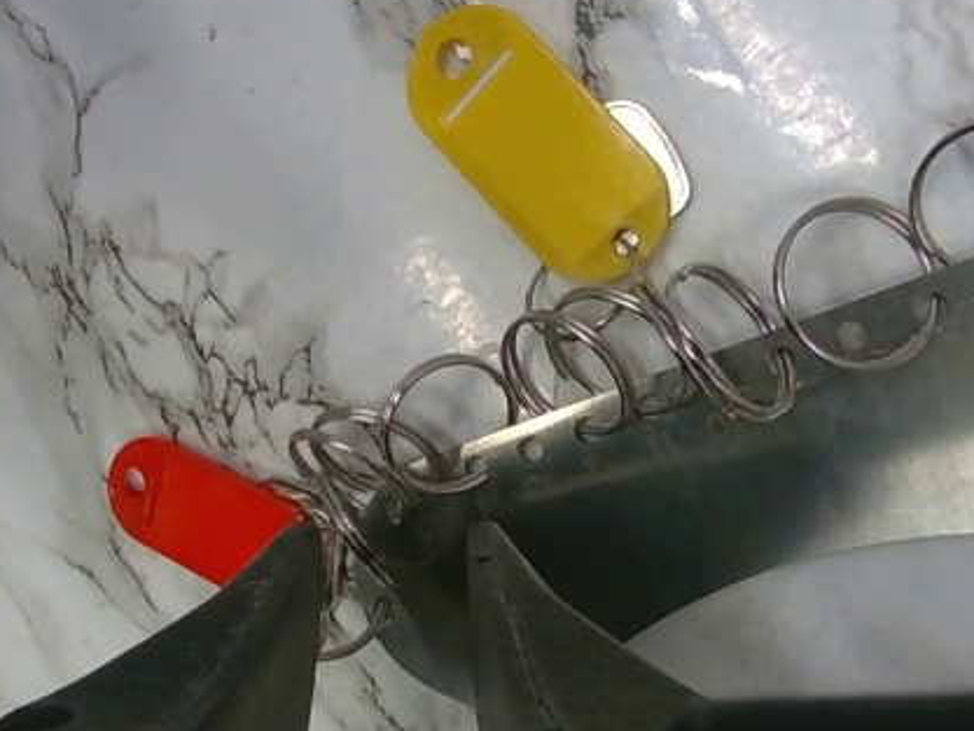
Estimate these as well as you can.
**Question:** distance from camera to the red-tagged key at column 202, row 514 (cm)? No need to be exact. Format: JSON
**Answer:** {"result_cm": 18}

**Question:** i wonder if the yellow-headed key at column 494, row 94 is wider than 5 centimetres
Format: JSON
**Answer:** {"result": false}

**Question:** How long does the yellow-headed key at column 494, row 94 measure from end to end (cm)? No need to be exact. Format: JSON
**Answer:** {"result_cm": 5}

